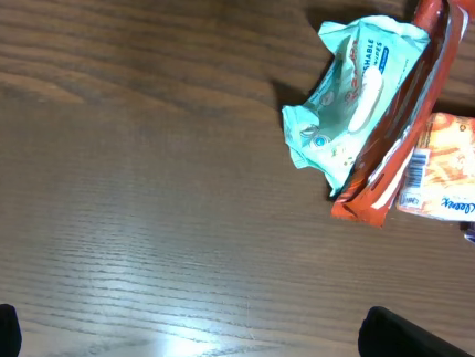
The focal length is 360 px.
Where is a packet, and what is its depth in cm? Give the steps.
Location: (451, 166)
Opposite edges: (437, 217), (463, 117)
Span in the image = √((463 - 437)² + (217 - 117)²) = 103 px
Actual span ≈ 7.2 cm
Distance = focal length · actual span / span in the image = 360 · 7.2 / 103 = 25.2 cm
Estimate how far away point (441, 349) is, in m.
0.069
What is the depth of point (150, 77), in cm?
26.3
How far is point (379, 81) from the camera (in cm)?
22.9
